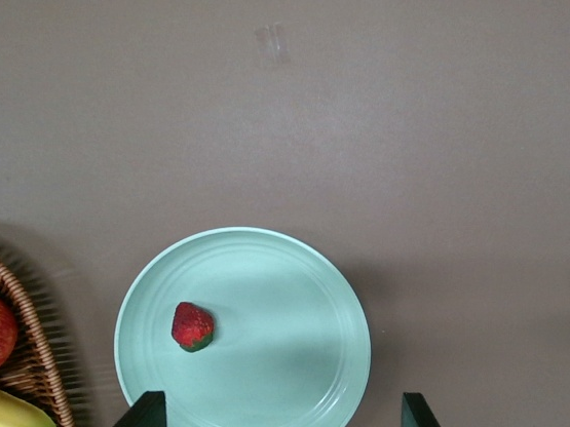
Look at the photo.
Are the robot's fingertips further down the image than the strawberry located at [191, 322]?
Yes
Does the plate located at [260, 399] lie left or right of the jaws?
Left
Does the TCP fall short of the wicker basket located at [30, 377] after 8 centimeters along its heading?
Yes
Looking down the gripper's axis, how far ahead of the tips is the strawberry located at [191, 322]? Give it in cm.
13.7 centimeters
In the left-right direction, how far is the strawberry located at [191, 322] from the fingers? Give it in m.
Left 0.080 meters
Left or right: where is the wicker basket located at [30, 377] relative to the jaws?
Left
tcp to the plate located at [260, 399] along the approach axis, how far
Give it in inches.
6.4 inches
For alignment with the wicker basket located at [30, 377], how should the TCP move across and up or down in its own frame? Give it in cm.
Left 22.3 centimeters, down 5.7 centimeters
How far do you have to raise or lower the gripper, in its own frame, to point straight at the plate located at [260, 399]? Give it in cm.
Down 7.7 centimeters
